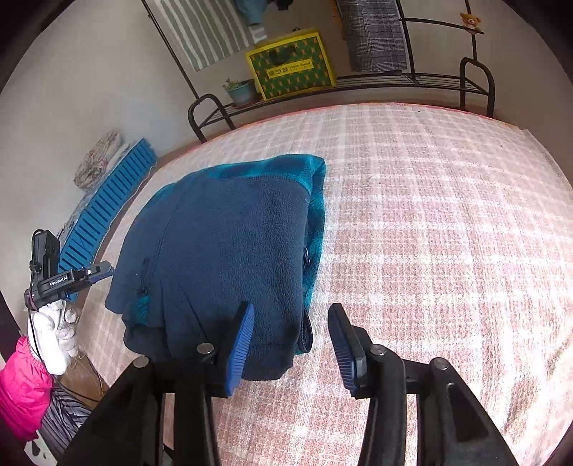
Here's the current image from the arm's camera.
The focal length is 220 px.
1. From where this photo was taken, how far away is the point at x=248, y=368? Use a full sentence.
The point at x=248, y=368 is at a depth of 0.126 m.
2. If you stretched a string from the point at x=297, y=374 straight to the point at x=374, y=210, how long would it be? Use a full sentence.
As the crow flies, the point at x=297, y=374 to the point at x=374, y=210 is 0.183 m.
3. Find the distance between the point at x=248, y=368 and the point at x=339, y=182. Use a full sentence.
Taking depth into account, the point at x=248, y=368 and the point at x=339, y=182 are 0.235 m apart.
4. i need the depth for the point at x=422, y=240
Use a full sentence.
As far as I can tell, the point at x=422, y=240 is 0.186 m from the camera.
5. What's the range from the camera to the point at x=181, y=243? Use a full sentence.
Relative to the camera, the point at x=181, y=243 sits at a depth of 0.187 m.
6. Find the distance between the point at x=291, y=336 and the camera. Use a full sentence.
Relative to the camera, the point at x=291, y=336 sits at a depth of 0.134 m.
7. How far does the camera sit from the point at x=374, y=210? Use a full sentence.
The point at x=374, y=210 lies at roughly 0.228 m from the camera.
